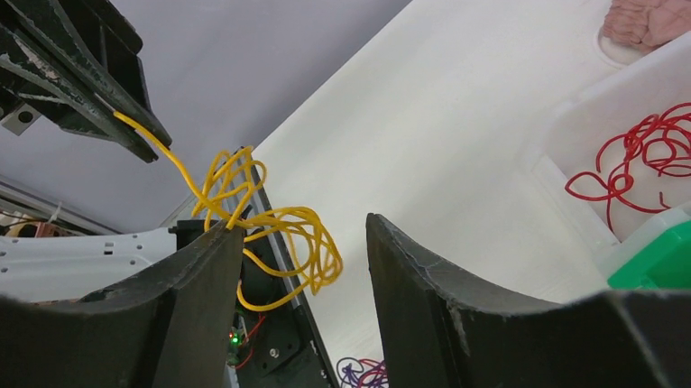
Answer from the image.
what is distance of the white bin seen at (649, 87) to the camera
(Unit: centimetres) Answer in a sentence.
The camera depth at the white bin seen at (649, 87) is 30.1 centimetres.

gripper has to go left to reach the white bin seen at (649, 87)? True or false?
false

